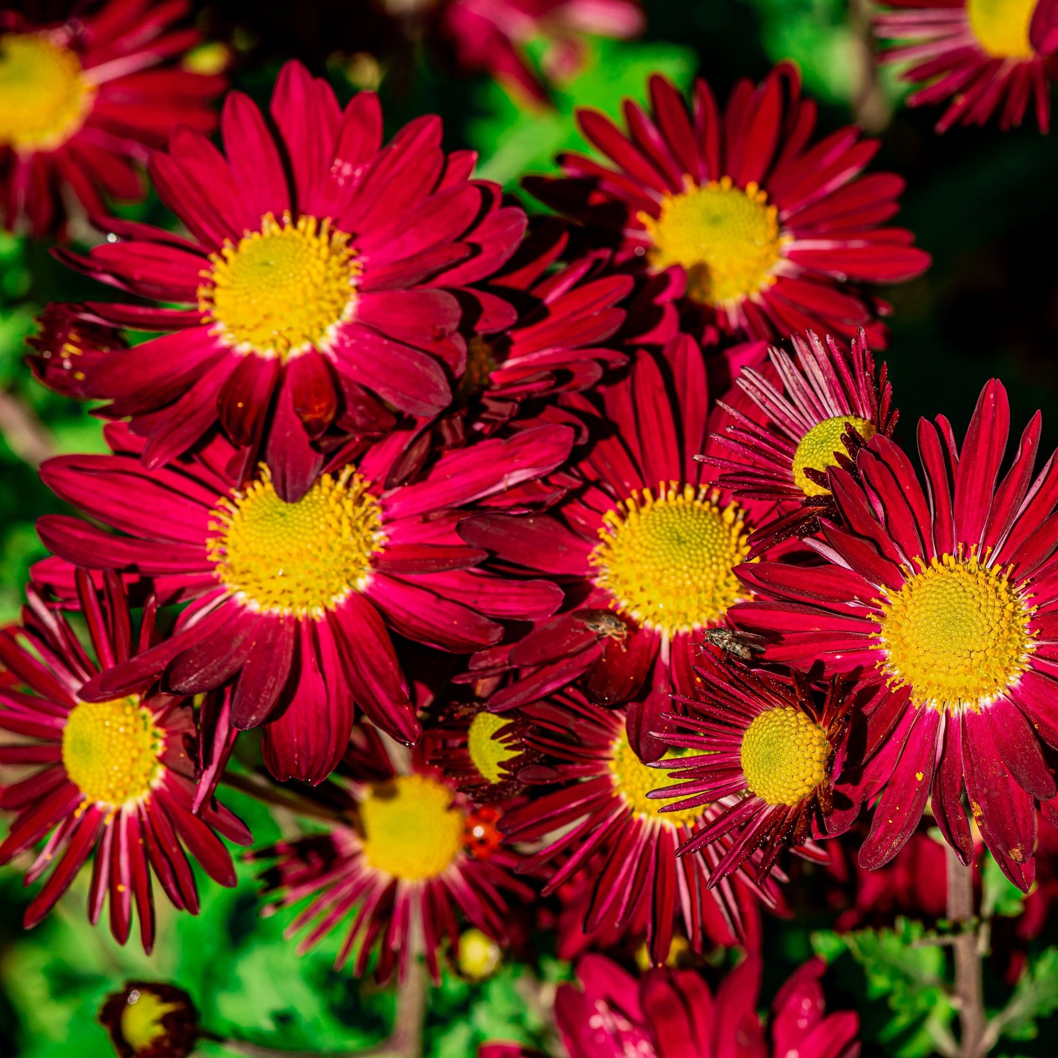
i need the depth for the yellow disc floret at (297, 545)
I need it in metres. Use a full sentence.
The depth of the yellow disc floret at (297, 545) is 0.216 metres.
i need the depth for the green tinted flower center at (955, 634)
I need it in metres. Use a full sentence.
The depth of the green tinted flower center at (955, 634) is 0.199 metres.
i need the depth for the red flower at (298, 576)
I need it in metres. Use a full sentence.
The depth of the red flower at (298, 576) is 0.217 metres.
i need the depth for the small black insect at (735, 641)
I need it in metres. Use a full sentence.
The depth of the small black insect at (735, 641) is 0.195 metres.
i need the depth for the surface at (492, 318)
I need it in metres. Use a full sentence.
The depth of the surface at (492, 318) is 0.208 metres.
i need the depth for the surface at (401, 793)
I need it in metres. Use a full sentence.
The depth of the surface at (401, 793) is 0.243 metres.
